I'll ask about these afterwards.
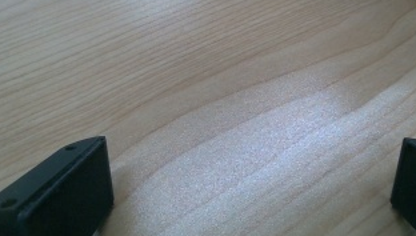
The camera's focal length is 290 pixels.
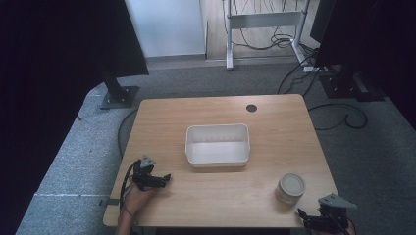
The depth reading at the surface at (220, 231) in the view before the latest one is 9 cm.
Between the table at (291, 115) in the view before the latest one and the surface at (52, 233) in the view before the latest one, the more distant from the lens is the table at (291, 115) in the view before the latest one.
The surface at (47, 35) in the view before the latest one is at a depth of 14 cm.
